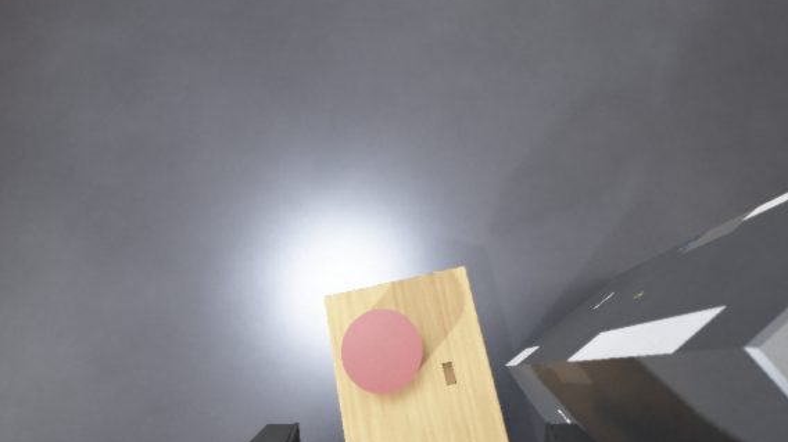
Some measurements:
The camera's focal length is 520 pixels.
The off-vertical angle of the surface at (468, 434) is 90 deg.
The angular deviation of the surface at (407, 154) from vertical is 90 deg.
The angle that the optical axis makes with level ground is 74 deg.
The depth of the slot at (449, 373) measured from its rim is 0.2 inches.
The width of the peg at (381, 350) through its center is 1.2 inches.
